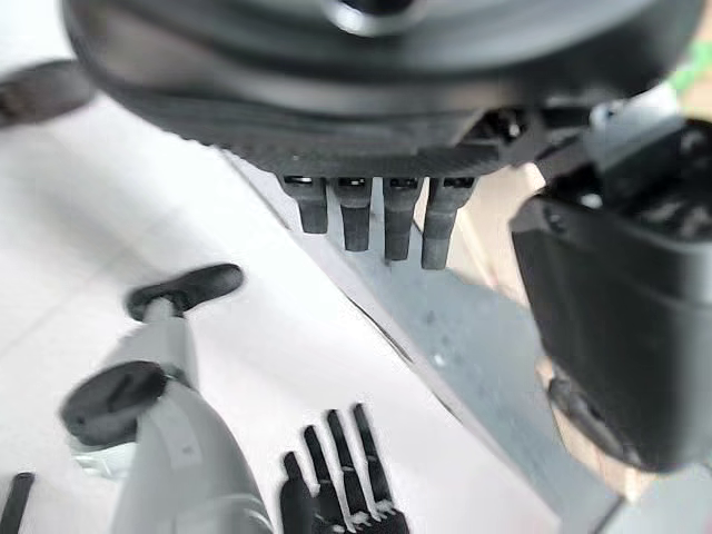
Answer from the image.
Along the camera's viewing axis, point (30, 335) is 516 millimetres out.
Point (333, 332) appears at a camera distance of 745 millimetres.
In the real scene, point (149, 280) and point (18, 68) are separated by 320 millimetres, point to point.
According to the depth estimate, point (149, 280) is 566 millimetres from the camera.
